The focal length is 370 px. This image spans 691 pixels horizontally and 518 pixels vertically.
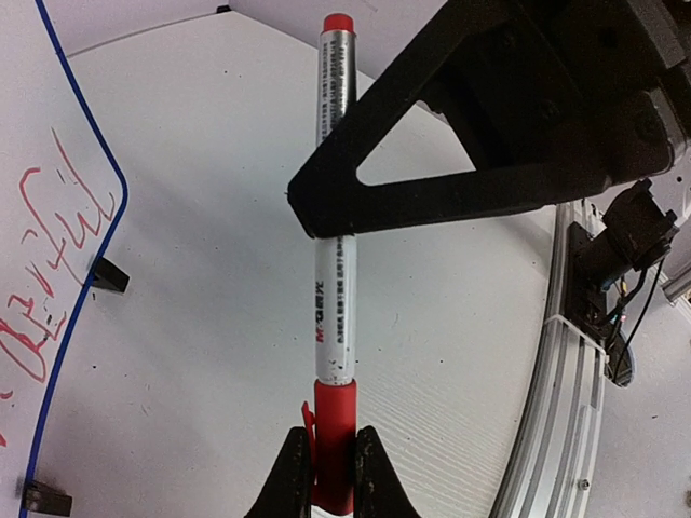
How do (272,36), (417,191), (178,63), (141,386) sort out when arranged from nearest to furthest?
(417,191), (141,386), (178,63), (272,36)

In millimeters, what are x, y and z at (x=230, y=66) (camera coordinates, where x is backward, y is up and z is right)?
(-460, 263, -150)

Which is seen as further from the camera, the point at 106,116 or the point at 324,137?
the point at 106,116

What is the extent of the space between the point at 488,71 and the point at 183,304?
23.8cm

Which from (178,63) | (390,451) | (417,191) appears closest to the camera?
(417,191)

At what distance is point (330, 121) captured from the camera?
0.271 feet

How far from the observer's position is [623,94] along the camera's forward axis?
2.49 inches

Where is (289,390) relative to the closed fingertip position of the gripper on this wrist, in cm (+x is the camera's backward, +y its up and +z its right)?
(-14.3, -4.2, -3.2)

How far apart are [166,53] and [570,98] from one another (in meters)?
0.540

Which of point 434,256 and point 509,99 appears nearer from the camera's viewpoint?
point 509,99

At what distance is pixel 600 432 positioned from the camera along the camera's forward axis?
10.89 inches

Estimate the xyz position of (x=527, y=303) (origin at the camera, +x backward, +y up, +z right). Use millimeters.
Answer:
(-362, -56, 209)

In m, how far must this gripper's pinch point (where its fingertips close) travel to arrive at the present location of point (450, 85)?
0.108

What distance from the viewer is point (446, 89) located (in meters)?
0.101

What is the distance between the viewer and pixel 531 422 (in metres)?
0.269

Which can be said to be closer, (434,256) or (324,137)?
(324,137)

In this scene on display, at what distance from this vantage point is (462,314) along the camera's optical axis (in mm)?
323

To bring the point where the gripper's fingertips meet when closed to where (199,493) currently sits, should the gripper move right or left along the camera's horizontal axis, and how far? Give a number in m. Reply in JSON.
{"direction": "left", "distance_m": 0.083}

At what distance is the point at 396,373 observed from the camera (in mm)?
268

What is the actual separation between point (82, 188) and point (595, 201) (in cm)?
72.0

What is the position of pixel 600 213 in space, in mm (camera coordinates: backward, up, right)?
(-544, 71, 478)

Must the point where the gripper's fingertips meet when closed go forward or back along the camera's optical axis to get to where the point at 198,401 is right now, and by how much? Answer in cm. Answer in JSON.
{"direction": "forward", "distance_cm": 11.8}

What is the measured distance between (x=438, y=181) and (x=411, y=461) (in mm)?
224

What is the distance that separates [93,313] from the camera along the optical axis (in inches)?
8.59

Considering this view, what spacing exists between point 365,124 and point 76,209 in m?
0.215

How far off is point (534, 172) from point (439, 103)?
0.042 meters

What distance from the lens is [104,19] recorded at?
0.424m
